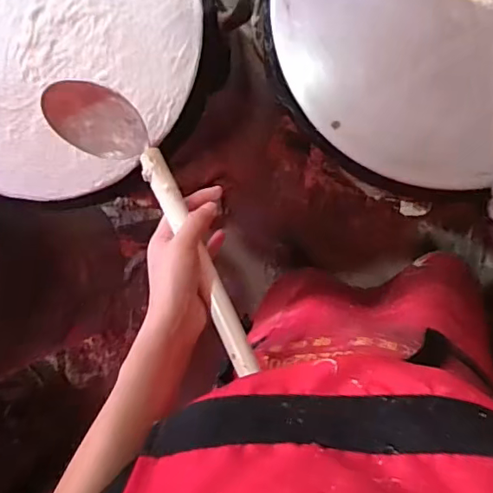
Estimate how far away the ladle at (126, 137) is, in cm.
48.3
